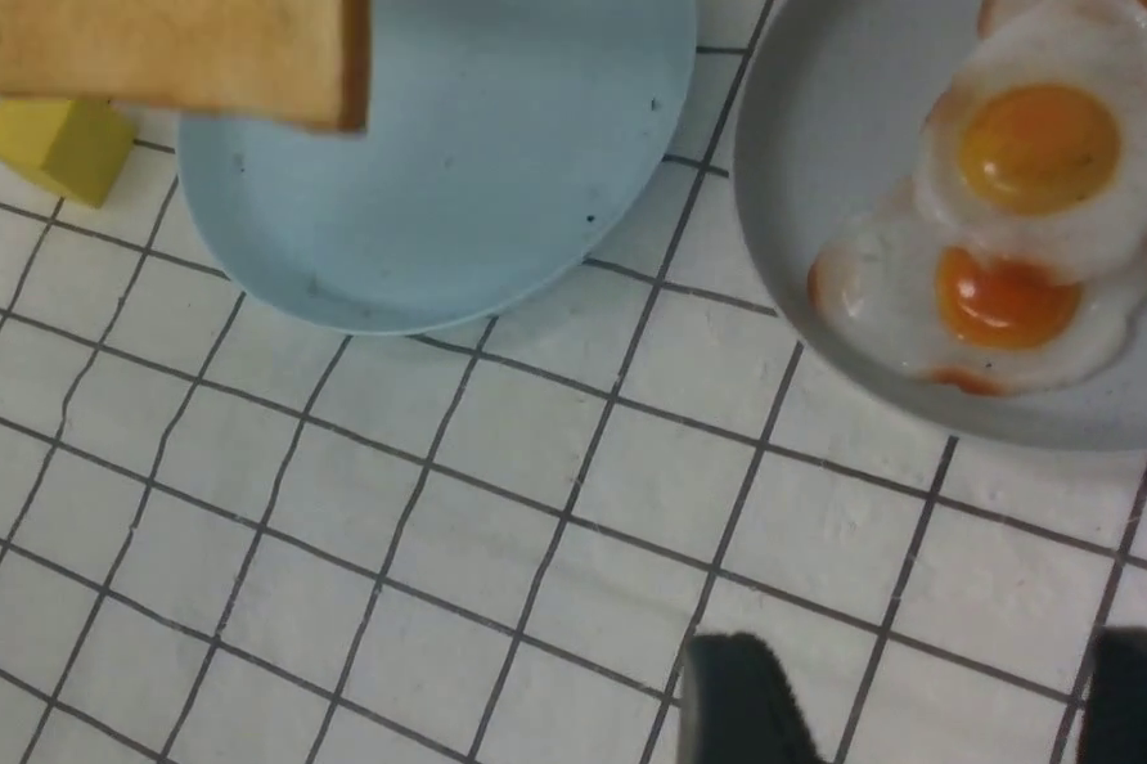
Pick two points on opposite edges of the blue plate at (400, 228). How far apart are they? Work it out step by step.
True span ~ 17.8 cm
Edge pixels: (179, 144), (666, 144)
Span in pixels = 666 - 179 = 487 px
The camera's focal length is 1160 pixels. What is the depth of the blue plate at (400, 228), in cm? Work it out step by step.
Depth = focal length * true span / span in pixels = 1160 * 17.8 / 487 = 42.4 cm
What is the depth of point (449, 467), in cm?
37.6
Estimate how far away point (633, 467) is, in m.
0.35
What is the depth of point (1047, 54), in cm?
32.6
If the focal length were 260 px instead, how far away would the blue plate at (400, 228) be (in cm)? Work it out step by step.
Depth = focal length * true span / span in pixels = 260 * 17.8 / 487 = 9.5 cm
